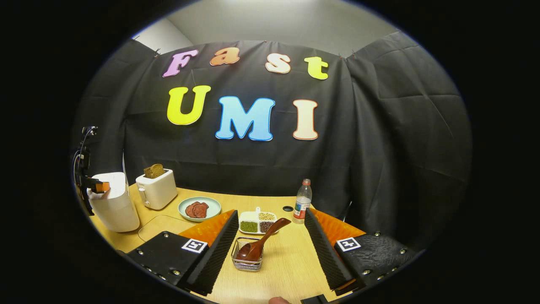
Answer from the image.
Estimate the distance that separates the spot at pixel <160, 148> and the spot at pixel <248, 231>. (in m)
0.85 m
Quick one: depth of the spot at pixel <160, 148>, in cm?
73 cm
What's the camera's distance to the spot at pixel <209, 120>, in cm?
78 cm
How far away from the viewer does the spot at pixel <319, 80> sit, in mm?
829 mm
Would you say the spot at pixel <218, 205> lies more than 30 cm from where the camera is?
yes
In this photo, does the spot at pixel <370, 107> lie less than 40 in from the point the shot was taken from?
yes
